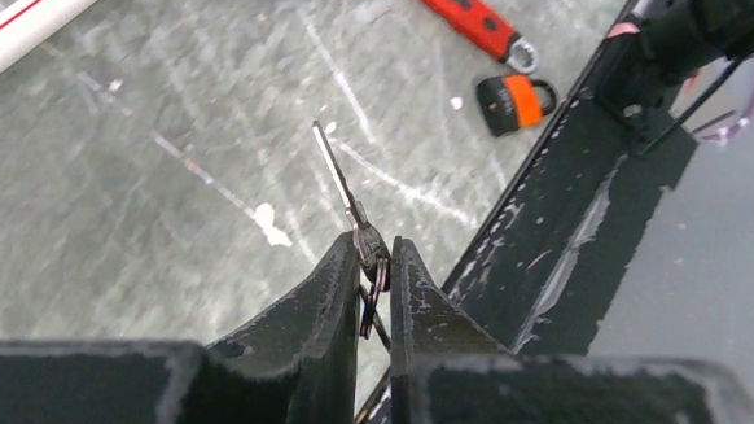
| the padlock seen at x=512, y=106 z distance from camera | 17 inches. |
